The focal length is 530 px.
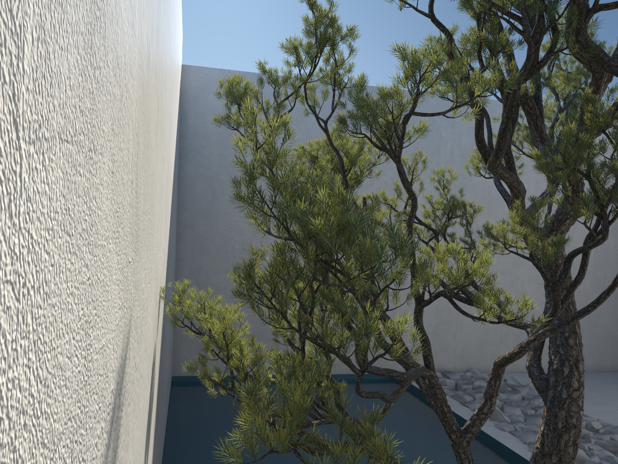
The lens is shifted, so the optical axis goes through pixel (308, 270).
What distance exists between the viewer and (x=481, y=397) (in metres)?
4.50

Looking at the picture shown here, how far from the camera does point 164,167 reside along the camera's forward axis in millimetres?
2183

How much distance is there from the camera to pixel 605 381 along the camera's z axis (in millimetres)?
5331

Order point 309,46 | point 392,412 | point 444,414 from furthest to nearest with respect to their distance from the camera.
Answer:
point 392,412
point 444,414
point 309,46

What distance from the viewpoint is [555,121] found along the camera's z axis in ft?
8.98

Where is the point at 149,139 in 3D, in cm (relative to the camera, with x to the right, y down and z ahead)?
(-41, -33, 136)

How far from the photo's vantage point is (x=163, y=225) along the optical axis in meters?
2.24

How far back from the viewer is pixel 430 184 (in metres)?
5.24

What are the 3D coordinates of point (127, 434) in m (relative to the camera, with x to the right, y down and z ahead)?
(-0.36, 0.32, 1.05)

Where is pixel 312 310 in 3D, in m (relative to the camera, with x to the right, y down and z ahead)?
(0.01, 0.08, 1.11)

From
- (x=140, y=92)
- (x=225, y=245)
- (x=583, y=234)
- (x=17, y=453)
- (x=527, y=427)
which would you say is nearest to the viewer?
(x=17, y=453)

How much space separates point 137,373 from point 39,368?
2.85 ft

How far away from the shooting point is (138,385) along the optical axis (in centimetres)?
127

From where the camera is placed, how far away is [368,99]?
1.52 metres

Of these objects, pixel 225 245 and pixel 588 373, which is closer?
pixel 225 245

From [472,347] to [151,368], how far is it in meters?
4.32

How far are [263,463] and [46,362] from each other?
291 centimetres

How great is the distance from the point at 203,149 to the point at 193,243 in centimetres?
84

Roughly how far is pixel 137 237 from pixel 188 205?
12.2ft

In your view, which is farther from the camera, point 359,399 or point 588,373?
point 588,373

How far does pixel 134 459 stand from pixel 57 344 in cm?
89

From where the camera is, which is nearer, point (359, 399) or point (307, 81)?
point (307, 81)

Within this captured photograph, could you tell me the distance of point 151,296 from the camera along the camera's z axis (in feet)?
5.42
